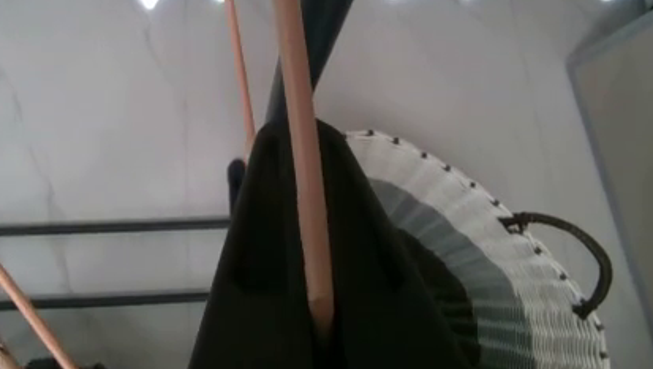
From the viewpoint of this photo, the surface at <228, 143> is 44 in away.
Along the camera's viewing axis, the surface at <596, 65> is 49 in out.
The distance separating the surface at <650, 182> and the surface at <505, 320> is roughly 21 in.
